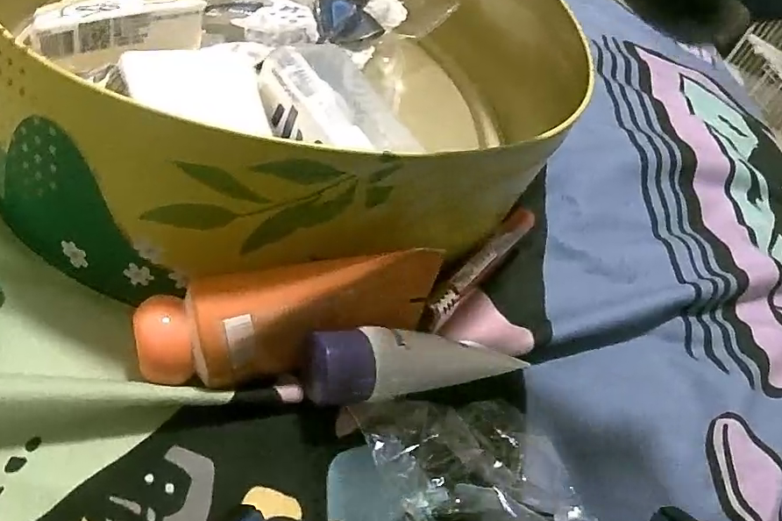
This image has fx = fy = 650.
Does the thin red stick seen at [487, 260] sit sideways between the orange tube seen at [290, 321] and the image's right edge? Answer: Yes.
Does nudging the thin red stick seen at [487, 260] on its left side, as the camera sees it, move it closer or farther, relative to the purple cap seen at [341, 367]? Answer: Farther.
